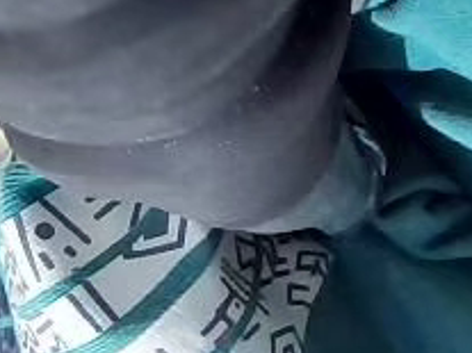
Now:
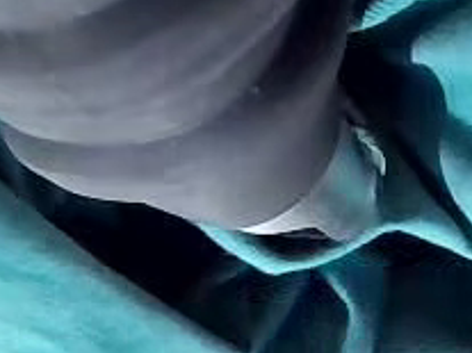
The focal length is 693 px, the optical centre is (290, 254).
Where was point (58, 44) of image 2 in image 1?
on the gripper
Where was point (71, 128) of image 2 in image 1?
on the gripper
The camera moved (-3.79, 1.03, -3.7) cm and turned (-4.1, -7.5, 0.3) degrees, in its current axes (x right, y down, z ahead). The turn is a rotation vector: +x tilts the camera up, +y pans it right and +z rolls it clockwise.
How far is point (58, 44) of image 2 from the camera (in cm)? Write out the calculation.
Same point in image 1: it moves with the camera, so can't triangulate
Estimated depth ≈ 5.6 cm
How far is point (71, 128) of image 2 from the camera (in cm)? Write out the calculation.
Same point in image 1: it moves with the camera, so can't triangulate
Estimated depth ≈ 6.3 cm
